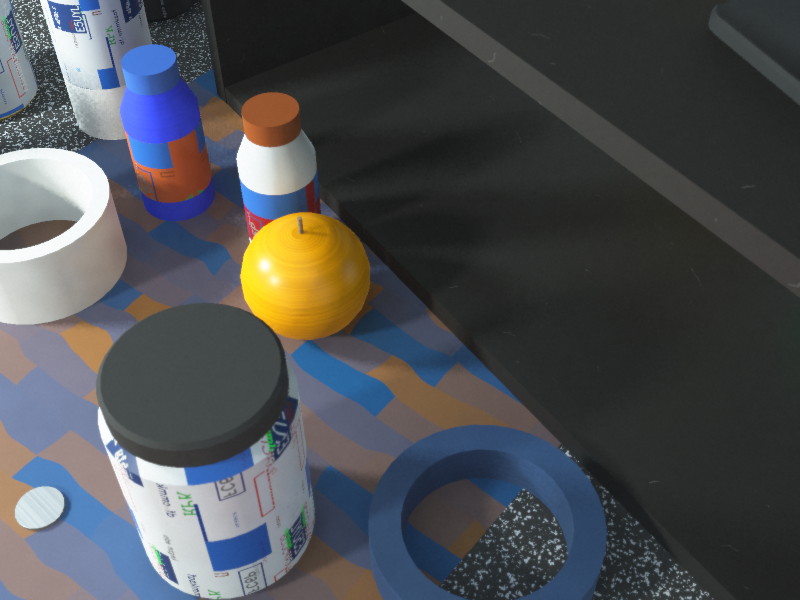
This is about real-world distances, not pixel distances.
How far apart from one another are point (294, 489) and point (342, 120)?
1.021 ft

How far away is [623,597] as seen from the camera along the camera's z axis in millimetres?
445

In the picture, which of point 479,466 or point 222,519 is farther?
point 479,466

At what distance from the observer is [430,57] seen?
2.318 feet

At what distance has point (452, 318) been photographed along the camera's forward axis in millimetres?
542

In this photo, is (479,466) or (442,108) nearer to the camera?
(479,466)

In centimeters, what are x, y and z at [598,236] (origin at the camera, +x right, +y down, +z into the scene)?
(11.5, -3.7, 58.1)

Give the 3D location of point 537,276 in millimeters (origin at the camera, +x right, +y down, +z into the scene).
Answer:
(76, -13, 560)

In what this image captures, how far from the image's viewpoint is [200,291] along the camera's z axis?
1.880 feet

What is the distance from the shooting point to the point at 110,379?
0.381m

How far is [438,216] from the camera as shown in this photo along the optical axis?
1.950ft

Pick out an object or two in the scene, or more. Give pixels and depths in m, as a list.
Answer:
- coin (40, 508): 0.475 m
- bottle (165, 135): 0.567 m

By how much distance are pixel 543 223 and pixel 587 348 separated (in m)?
0.097

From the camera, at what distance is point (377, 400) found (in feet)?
1.703

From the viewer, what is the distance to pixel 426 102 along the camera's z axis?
26.40 inches

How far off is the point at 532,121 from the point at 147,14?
0.308 m

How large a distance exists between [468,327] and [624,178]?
0.516 ft

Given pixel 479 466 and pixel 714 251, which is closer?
pixel 479 466
